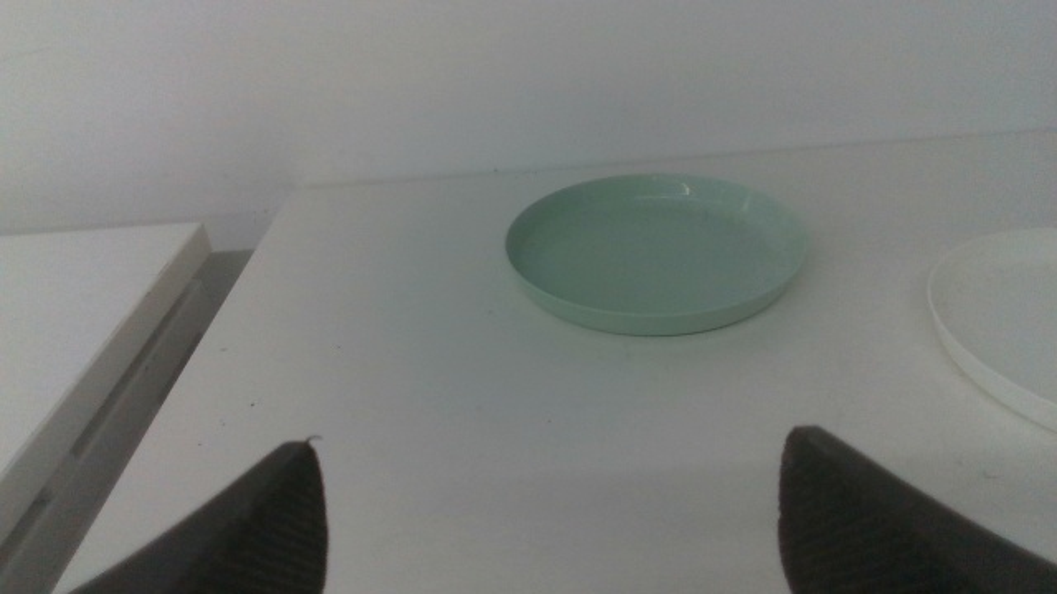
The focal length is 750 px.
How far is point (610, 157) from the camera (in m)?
0.621
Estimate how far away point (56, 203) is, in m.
0.635
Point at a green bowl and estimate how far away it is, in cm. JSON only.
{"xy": [658, 249], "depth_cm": 48.3}
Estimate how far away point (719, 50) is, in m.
0.574
